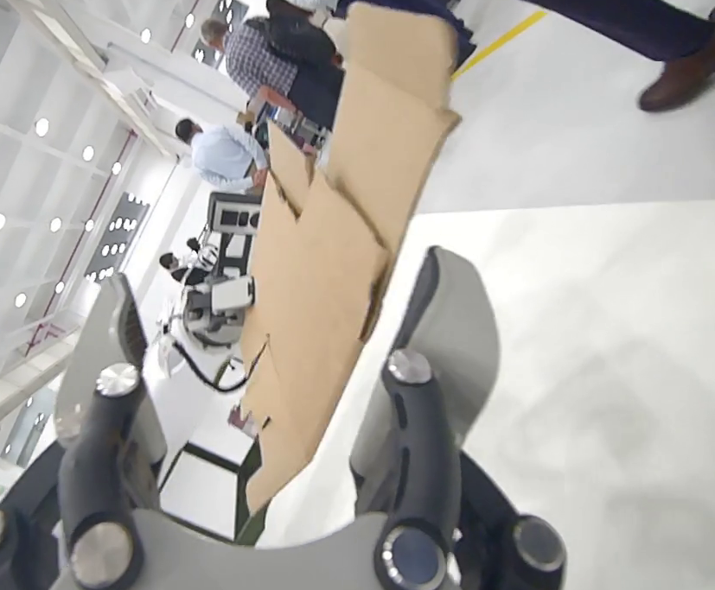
How far apart, point to point, are pixel (580, 323) and pixel (614, 555)? I need it in mm. Just the number.

158

How far apart, point to point, are pixel (664, 424) and pixel (713, 137)? I need it in mm. Just the number.

1105

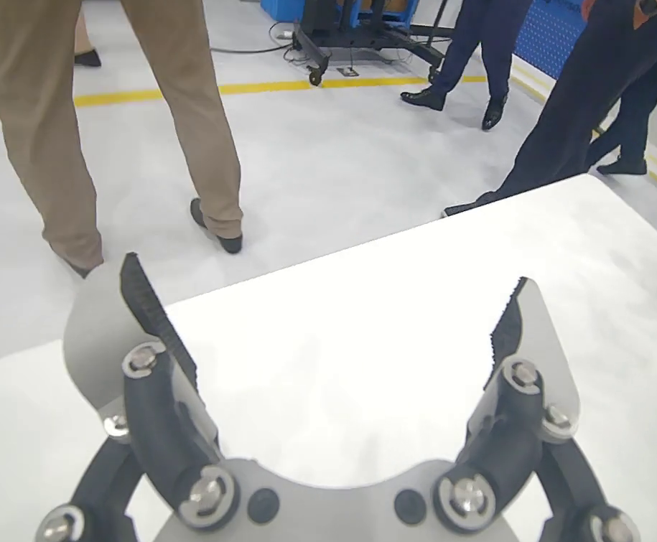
How far apart, point to point, are pixel (303, 455) and pixel (490, 160)? I need it in mm. Just the number.

2022

How far apart, point to point, are pixel (192, 228) and pixel (594, 291)? I need it in mm. Just the number.

1096

